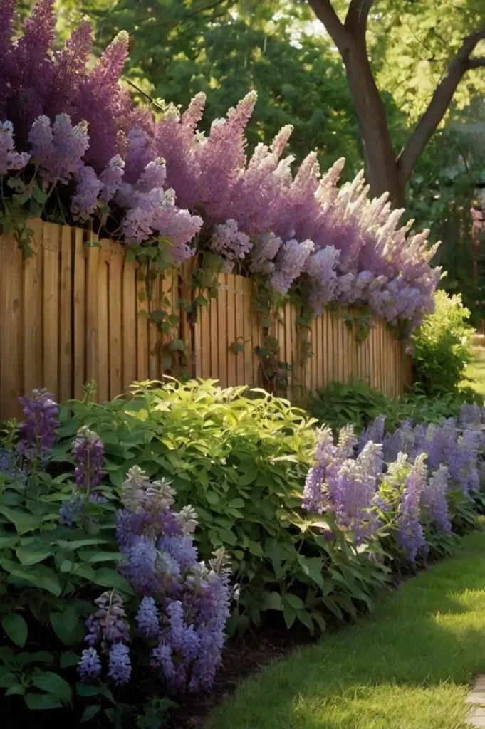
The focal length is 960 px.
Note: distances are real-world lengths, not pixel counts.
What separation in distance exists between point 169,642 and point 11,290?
2.53 m

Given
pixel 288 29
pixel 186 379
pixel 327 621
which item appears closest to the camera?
pixel 327 621

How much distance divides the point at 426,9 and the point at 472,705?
57.0 ft

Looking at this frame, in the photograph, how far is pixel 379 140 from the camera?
15.9 m

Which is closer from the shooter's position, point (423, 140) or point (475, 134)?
point (423, 140)

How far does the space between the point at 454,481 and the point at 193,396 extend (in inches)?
103

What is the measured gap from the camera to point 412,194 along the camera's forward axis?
38438 millimetres

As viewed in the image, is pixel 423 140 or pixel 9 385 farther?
pixel 423 140

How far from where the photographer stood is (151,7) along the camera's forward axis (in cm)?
1895

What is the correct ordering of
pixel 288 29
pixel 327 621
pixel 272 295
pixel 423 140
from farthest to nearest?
1. pixel 288 29
2. pixel 423 140
3. pixel 272 295
4. pixel 327 621

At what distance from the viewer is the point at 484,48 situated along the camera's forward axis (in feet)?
62.2

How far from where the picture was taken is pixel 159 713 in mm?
3012

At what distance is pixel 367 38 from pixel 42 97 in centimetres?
1725

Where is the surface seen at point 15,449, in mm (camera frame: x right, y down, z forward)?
(-924, 346, 3887)

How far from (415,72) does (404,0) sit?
6.16 feet

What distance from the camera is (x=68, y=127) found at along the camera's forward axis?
16.4 ft

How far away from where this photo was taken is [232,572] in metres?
3.78

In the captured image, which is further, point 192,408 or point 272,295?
point 272,295

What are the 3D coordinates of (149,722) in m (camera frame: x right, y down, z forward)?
(-0.28, 1.10, 2.94)

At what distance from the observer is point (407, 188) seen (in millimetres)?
38375

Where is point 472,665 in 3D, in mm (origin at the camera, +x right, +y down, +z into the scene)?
(894, 1170, 3717)

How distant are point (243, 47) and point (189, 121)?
23.4m

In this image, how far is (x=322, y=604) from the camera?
436cm
